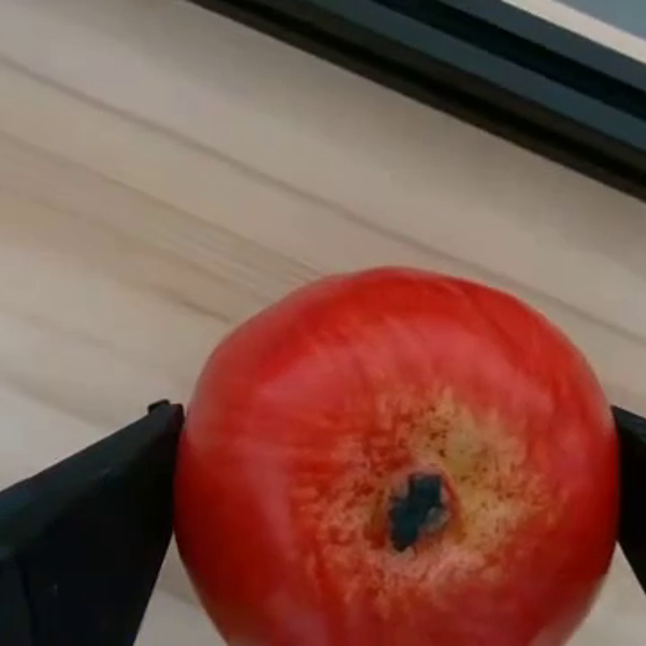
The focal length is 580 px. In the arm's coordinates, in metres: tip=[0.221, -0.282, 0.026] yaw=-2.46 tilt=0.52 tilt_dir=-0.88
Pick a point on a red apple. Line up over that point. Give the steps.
Red apple: pixel (399, 456)
Spot straight below the gripper: (397, 426)
Gap right in the picture ≈ -0.003 m
Gap up in the picture ≈ -0.004 m
Picture right, in the arm's axes = (cos(yaw), sin(yaw)) = (cos(-2.46), sin(-2.46)) = (-0.777, -0.630)
Picture up, in the arm's axes = (-sin(yaw), cos(yaw)) = (0.630, -0.777)
Move = gap right * picture right + gap up * picture up = -0.003 * (-0.777, -0.630) + (-0.004) * (0.630, -0.777) = (0.000, 0.005) m
Goal = tip + move = (0.221, -0.282) + (0.000, 0.005) = (0.221, -0.277) m
Distance to move = sqrt(0.000^2 + 0.005^2) = 0.005 m
Lined up before the move (within 0.02 m)? 0.005 < 0.02, so yes
